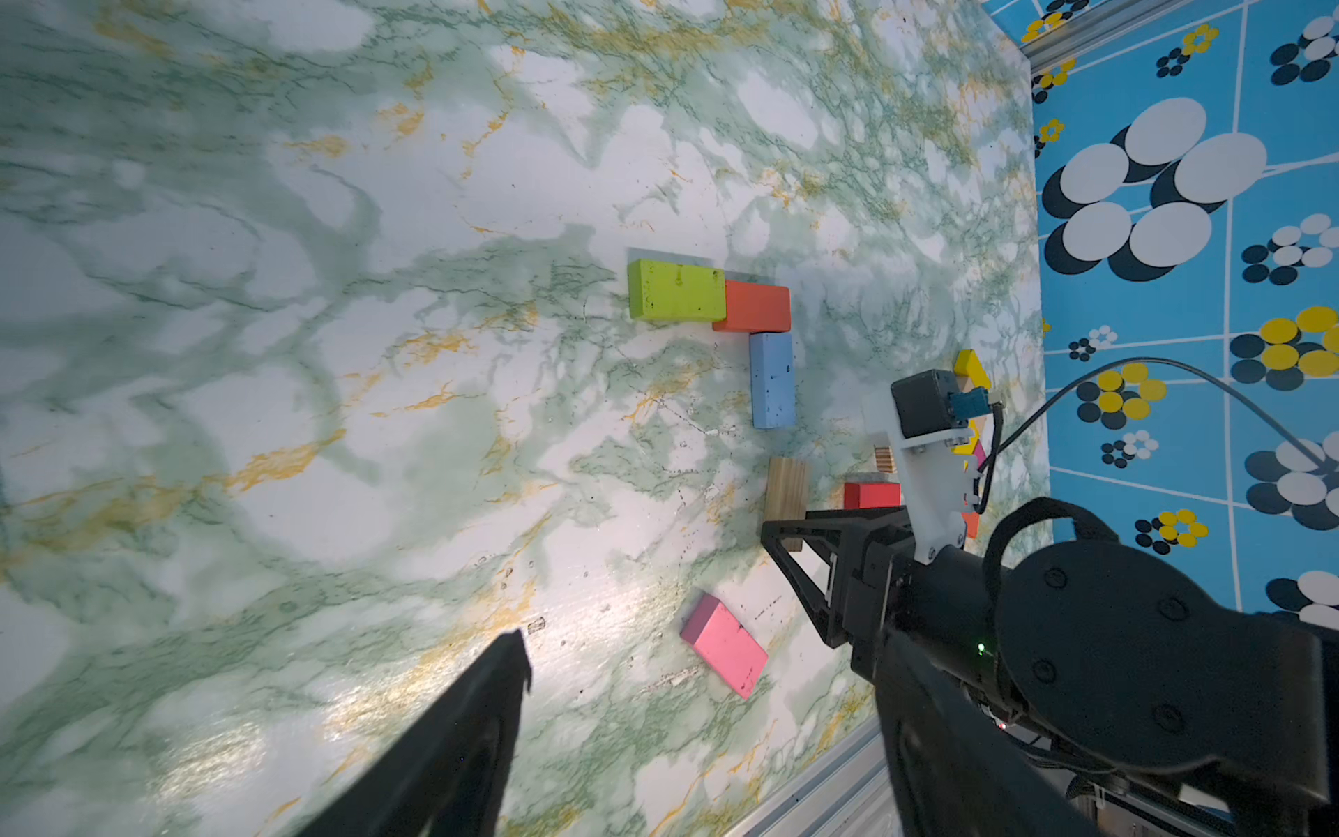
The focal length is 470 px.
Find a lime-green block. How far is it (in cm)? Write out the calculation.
Pixel: (671, 291)
Opposite edges: (676, 320), (677, 264)
Span in pixels = sqrt((677 - 676)^2 + (320 - 264)^2) = 56 px
Actual span ≈ 3.0 cm
Distance = focal length * actual span / span in pixels = 470 * 3.0 / 56 = 25.2 cm
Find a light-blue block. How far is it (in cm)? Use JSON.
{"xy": [769, 347], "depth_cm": 31.7}
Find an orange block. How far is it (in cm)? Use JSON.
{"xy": [755, 303], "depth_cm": 30.9}
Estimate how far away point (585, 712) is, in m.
0.247
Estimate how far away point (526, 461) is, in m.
0.231
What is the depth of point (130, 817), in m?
0.154
